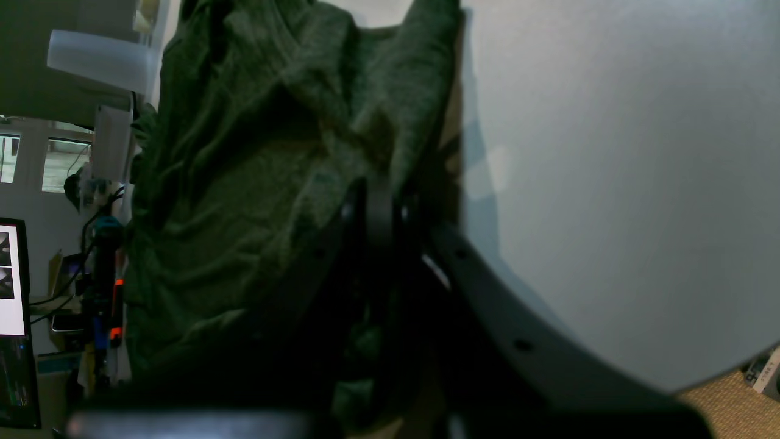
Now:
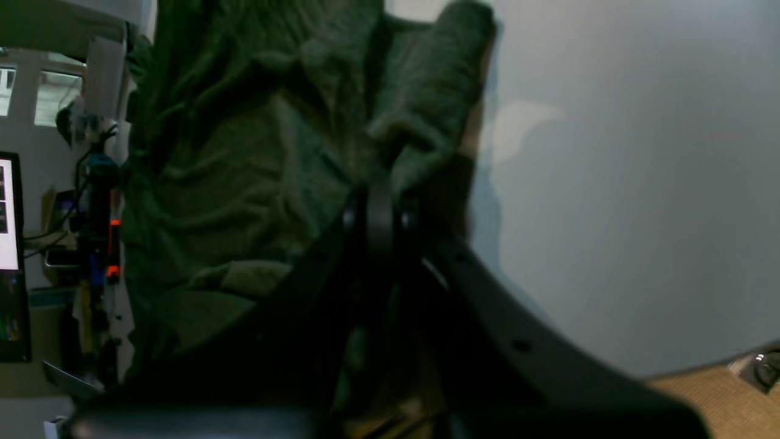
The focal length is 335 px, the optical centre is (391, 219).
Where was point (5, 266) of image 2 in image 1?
[12, 332]
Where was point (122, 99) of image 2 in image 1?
[128, 163]
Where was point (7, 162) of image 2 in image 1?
[12, 228]
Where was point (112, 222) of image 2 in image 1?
[116, 282]
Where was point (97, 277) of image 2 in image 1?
[101, 341]
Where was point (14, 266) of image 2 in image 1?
[21, 331]
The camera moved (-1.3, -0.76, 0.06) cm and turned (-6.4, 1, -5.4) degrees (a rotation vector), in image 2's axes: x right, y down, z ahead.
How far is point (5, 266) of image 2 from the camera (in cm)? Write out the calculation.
Same point in image 1: (12, 332)
Lens distortion: too large to triangulate
Depth ≈ 76.3 cm
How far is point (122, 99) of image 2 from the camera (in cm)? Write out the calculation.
Same point in image 1: (128, 163)
Lens distortion: small
With the camera's turn undone = (128, 163) rotated by (6.4, -1, 5.4) degrees = (119, 96)
Disparity in x = 119 − 122 = -3 px, too small to triangulate
Depth ≈ 66.1 cm
